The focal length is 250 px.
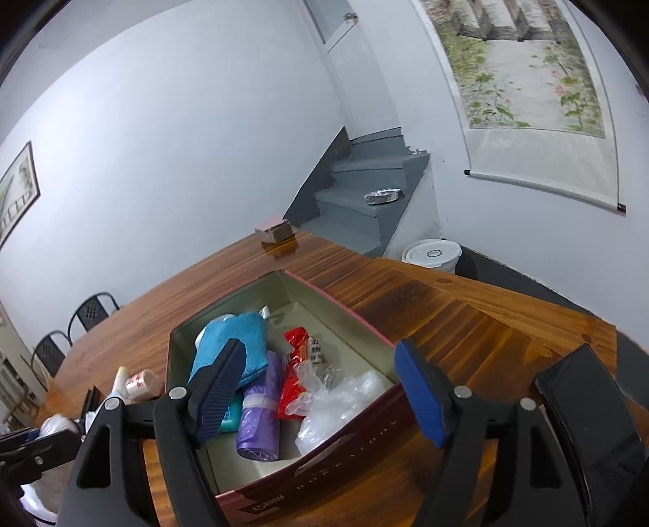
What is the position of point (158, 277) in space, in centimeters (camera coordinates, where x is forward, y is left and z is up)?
(170.2, 128.8, -0.7)

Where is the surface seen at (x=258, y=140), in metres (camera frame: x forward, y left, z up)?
(1.648, 0.459, 1.030)

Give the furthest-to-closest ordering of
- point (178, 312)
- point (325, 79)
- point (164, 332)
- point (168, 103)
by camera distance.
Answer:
point (325, 79), point (168, 103), point (178, 312), point (164, 332)

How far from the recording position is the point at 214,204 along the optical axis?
5.582 feet

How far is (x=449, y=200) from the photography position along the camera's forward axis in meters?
1.165

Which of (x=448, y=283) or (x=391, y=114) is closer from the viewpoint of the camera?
(x=448, y=283)

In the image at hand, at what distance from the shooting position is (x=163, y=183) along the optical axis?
1.494 m

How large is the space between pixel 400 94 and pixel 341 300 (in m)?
1.348

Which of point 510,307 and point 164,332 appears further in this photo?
point 510,307

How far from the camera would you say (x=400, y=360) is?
104 millimetres

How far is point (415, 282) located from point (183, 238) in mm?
1836

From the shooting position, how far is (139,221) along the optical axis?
1509 mm

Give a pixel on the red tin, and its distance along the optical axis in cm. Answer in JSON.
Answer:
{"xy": [345, 458], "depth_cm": 12.2}

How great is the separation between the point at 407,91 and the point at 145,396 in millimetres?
1537

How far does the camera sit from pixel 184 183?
1.559m

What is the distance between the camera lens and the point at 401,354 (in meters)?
0.103

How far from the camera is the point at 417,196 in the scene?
1227 mm

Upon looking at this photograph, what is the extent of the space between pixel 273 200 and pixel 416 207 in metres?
1.094
